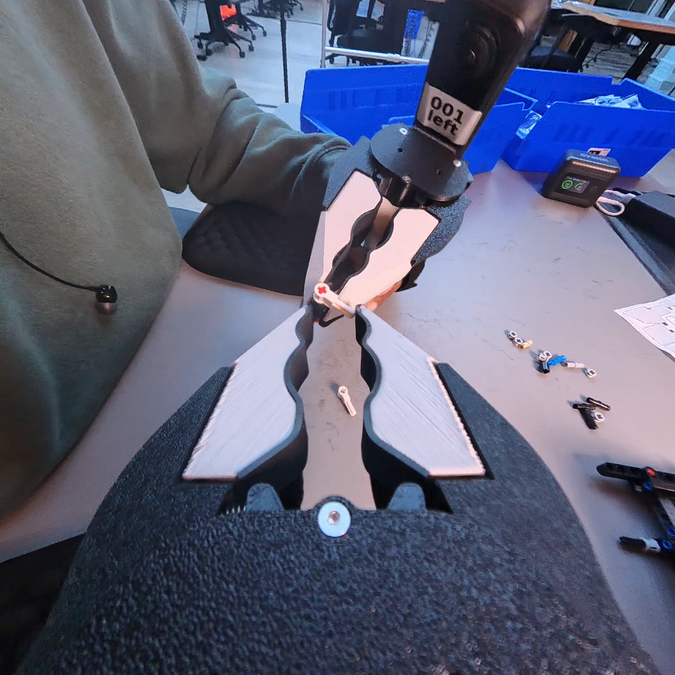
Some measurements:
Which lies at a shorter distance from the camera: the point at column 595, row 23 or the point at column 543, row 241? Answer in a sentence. Between the point at column 543, row 241 and the point at column 595, row 23, the nearer to the camera turns out to be the point at column 543, row 241.
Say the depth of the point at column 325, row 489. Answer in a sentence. Along the camera's viewing axis, the point at column 325, row 489 is 18.8 centimeters out.
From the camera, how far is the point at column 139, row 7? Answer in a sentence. The estimated depth of the point at column 139, row 7 from the camera is 24.2 centimeters.
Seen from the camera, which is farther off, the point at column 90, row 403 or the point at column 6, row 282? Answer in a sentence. Out of the point at column 90, row 403 and the point at column 6, row 282, the one further from the camera is the point at column 90, row 403.
